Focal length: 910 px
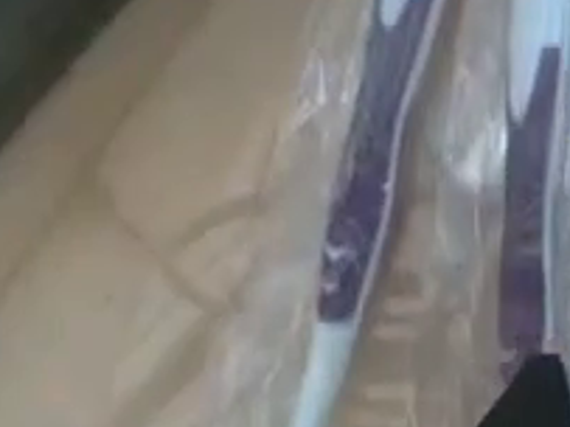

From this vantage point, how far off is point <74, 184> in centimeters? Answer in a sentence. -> That's 17.5 centimetres.
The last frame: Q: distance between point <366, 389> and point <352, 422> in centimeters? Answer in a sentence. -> It comes to 0.6 centimetres.
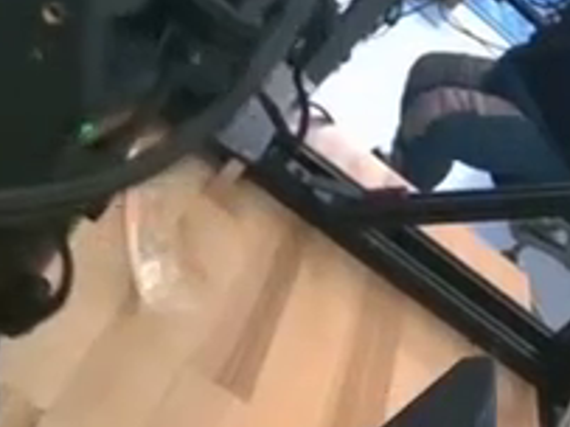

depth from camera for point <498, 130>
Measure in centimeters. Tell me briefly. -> 209.0 centimetres, roughly.
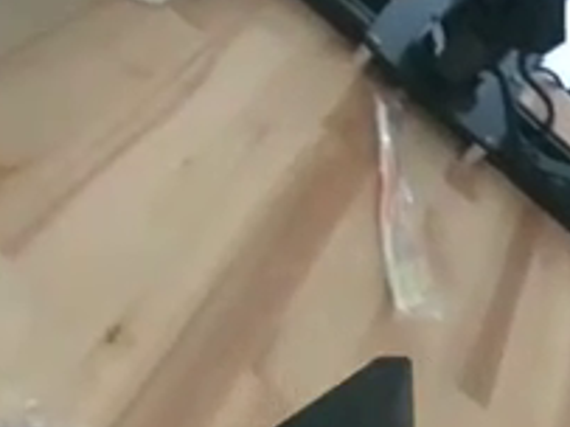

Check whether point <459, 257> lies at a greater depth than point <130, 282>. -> yes
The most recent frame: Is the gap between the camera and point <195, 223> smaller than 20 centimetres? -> no
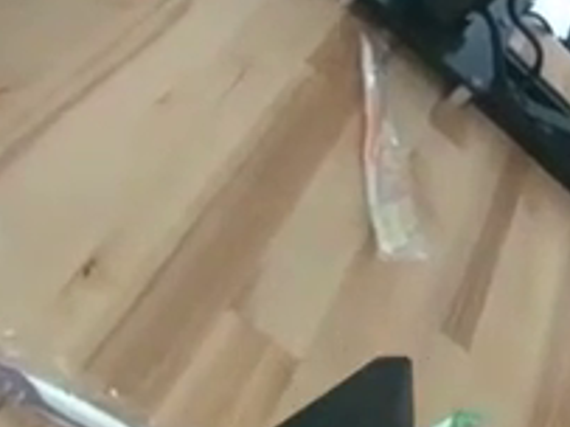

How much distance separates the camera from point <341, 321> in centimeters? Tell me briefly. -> Maybe 48.4 centimetres.
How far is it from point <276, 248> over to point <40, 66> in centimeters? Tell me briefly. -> About 14.0 centimetres.
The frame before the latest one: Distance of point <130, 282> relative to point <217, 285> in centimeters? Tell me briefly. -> Just about 4.4 centimetres.
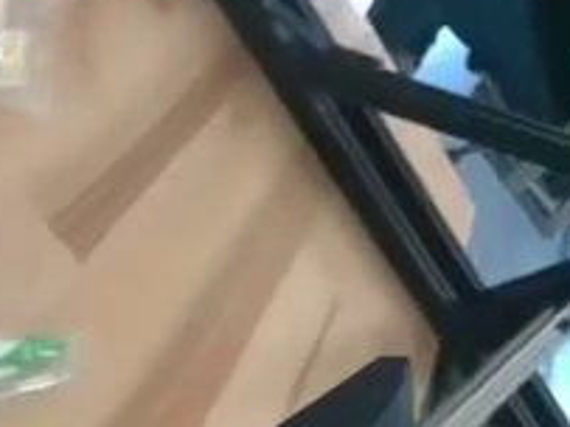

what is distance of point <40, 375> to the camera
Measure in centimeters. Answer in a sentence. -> It's 37.3 centimetres away.
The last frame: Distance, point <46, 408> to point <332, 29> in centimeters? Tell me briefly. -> Around 36.7 centimetres, point to point.
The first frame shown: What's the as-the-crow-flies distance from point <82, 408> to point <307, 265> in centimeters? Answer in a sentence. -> I get 4.8 centimetres.
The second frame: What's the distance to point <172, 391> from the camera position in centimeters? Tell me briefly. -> Roughly 50.3 centimetres from the viewpoint.
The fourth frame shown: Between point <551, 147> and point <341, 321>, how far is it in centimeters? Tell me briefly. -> About 27.3 centimetres.
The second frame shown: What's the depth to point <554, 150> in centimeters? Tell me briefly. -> Around 209.8 centimetres.
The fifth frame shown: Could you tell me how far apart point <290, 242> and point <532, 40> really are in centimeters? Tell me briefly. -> Somewhere around 170.6 centimetres.
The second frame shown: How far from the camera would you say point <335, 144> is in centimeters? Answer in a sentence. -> It's roughly 80.4 centimetres from the lens.
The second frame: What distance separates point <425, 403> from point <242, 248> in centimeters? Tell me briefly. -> About 55.2 centimetres.
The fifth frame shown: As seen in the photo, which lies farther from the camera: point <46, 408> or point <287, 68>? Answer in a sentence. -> The more distant is point <287, 68>.
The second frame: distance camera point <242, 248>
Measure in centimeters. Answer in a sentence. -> Point <242, 248> sits about 63.9 centimetres away.
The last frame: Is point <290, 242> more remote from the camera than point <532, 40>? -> no
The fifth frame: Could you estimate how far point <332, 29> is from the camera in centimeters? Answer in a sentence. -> The depth is 65.2 centimetres.
